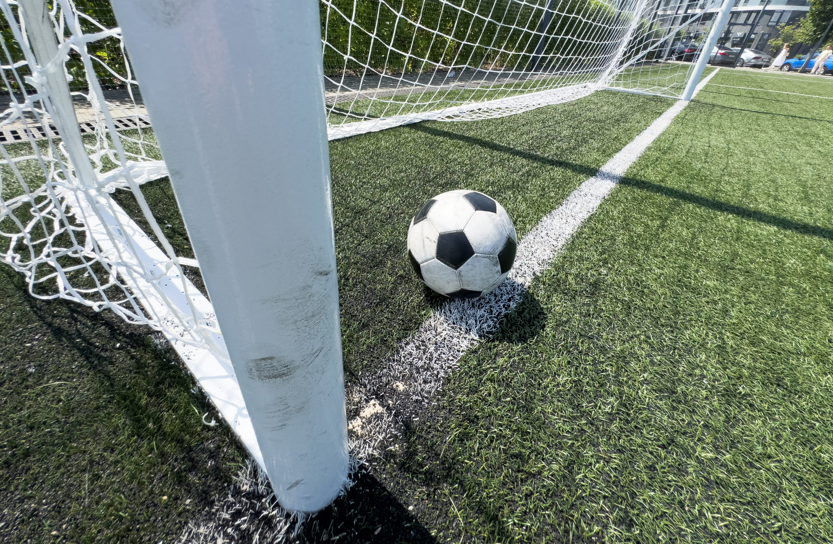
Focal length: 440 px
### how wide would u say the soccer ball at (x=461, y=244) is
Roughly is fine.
215 millimetres or so.

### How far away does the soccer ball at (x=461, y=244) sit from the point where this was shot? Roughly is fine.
Roughly 844 millimetres.

